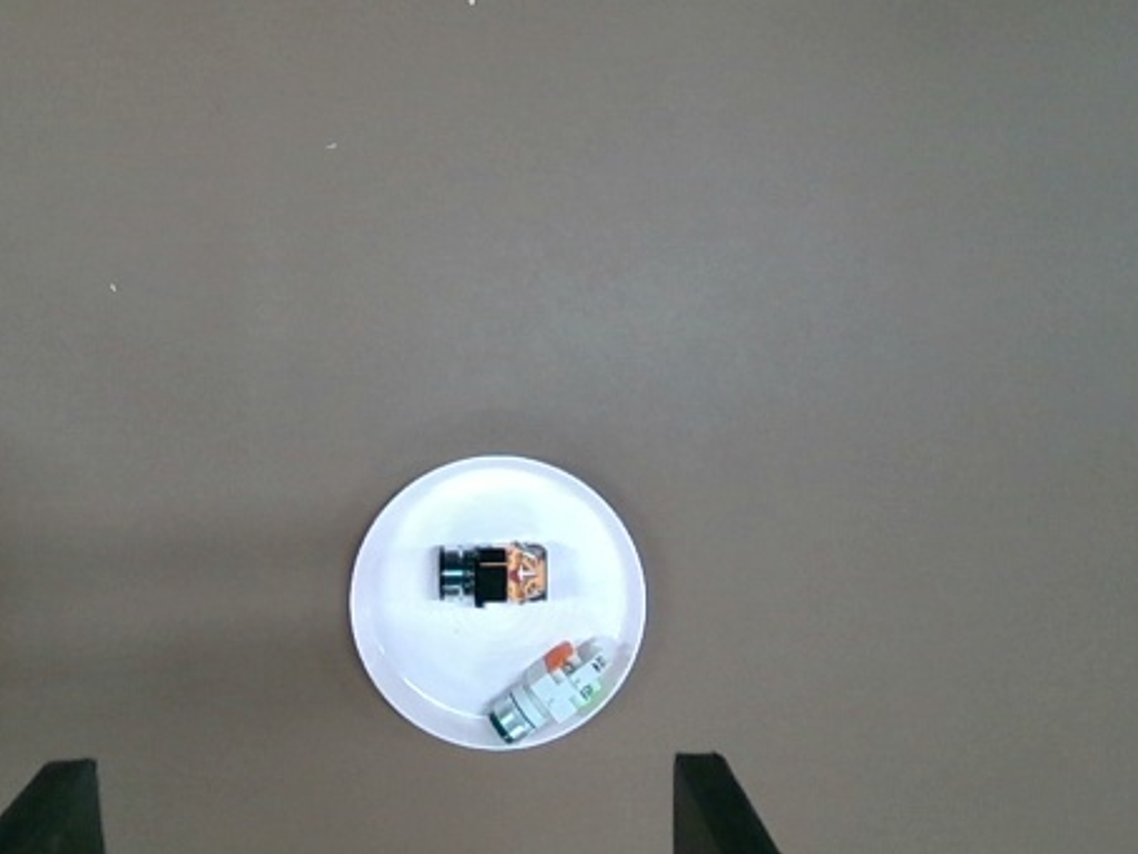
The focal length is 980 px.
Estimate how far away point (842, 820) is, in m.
0.62
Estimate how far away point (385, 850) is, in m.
0.62
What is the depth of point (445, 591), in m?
0.60
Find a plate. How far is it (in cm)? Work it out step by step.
Location: (440, 656)
Edge pixels: (352, 604), (644, 604)
Size in pixels = 644 - 352 = 292 px
Physical size: about 18.2 cm
Depth = focal length * physical size / size in pixels = 980 * 18.2 / 292 = 61.1 cm
